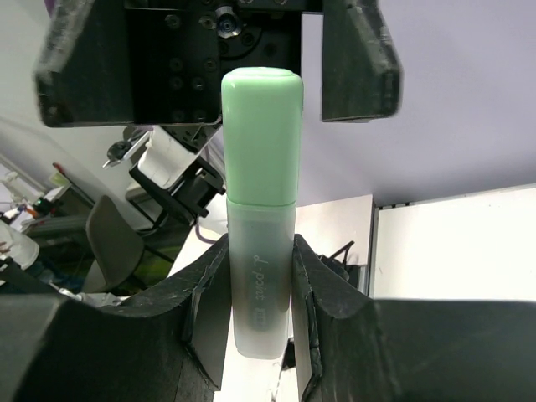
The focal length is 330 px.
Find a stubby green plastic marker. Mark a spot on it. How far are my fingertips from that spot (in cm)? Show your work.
Where the fingertips would meet: pixel (262, 241), depth ~ 14.9 cm
Stubby green plastic marker: pixel (261, 98), depth ~ 9.4 cm
Forward = object depth - fingertip depth = 9.4 - 14.9 = -5.5 cm
Right of the fingertips ~ 0.2 cm
Down from the fingertips ~ -4.8 cm
Distance = sqrt(forward**2 + right**2 + down**2) = sqrt((-5.5)**2 + 0.2**2 + (-4.8)**2) = 7.3 cm
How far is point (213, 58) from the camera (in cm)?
15.7
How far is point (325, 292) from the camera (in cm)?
8.2
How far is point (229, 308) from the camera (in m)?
0.13
